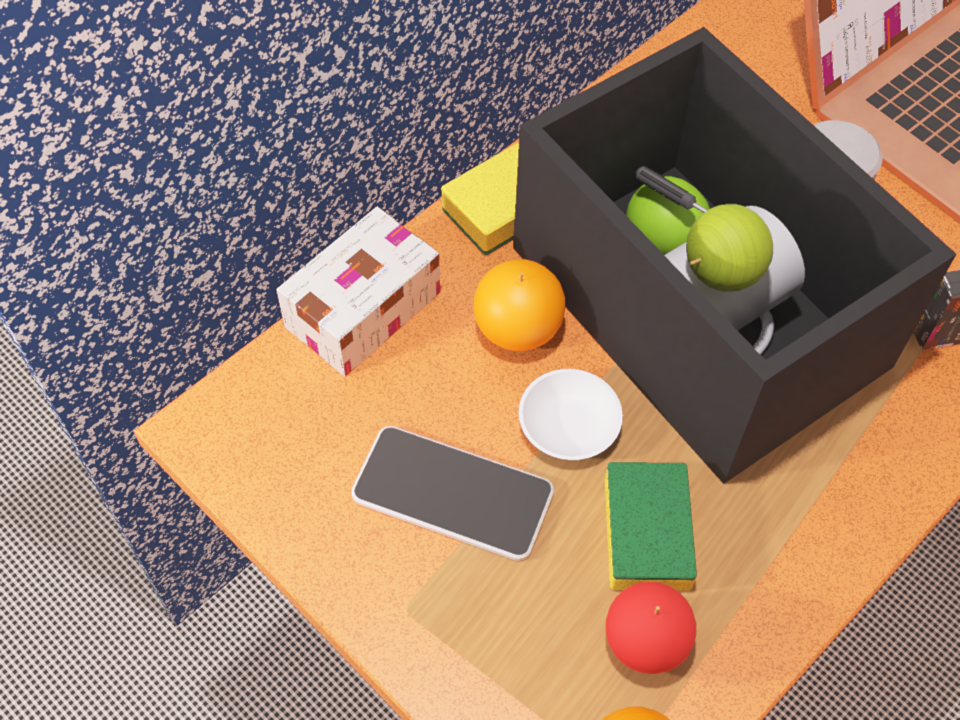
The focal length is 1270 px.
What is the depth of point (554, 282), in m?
1.095
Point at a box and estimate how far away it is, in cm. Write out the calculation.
Position in the image: (360, 290)
Edges: (302, 340), (418, 238)
Size in pixels = sqrt((418 - 302)**2 + (340 - 238)**2) = 154 px
True size ~ 13.6 cm
Distance = focal length * true size / size in pixels = 1270 * 13.6 / 154 = 112.2 cm
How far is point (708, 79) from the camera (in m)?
1.119
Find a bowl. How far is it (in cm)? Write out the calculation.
Position in the image: (570, 414)
Edges: (519, 414), (621, 414)
Size in pixels = 621 - 519 = 102 px
True size ~ 8.7 cm
Distance = focal length * true size / size in pixels = 1270 * 8.7 / 102 = 108.3 cm
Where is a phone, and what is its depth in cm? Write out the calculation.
Position in the image: (453, 492)
Edges: (366, 461), (541, 523)
Size in pixels = sqrt((541 - 366)**2 + (523 - 461)**2) = 186 px
True size ~ 15.6 cm
Distance = focal length * true size / size in pixels = 1270 * 15.6 / 186 = 106.5 cm
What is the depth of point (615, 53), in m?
1.744
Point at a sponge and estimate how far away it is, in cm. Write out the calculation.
Position in the image: (649, 524)
Edges: (607, 528), (692, 524)
Size in pixels = sqrt((692 - 607)**2 + (528 - 524)**2) = 85 px
True size ~ 6.8 cm
Distance = focal length * true size / size in pixels = 1270 * 6.8 / 85 = 101.6 cm
